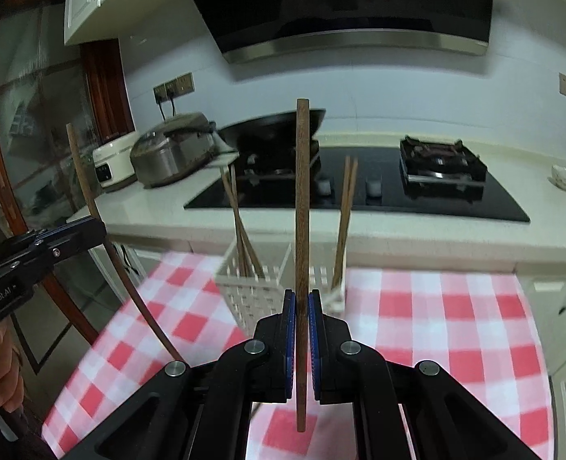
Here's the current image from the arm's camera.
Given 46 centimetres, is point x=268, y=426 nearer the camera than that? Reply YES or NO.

YES

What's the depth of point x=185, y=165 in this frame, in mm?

827

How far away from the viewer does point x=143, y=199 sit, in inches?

29.9

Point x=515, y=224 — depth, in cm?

32.6

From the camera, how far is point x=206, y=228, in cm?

50.5

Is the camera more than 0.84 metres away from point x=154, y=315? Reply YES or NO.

NO

